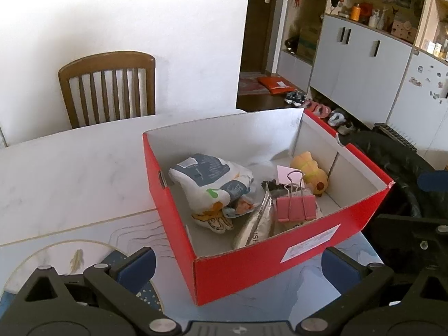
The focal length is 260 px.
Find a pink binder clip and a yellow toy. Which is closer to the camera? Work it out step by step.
Pink binder clip: at (295, 204), depth ≈ 32.3 cm
Yellow toy: at (311, 171), depth ≈ 40.1 cm
Compare the depths: 32.3 < 40.1
Closer: pink binder clip
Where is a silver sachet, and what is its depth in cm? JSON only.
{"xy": [257, 225], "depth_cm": 27.7}
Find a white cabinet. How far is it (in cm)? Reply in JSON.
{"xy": [363, 58], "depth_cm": 173.2}
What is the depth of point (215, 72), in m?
1.204
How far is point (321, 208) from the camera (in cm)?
39.8
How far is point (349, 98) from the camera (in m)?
2.012
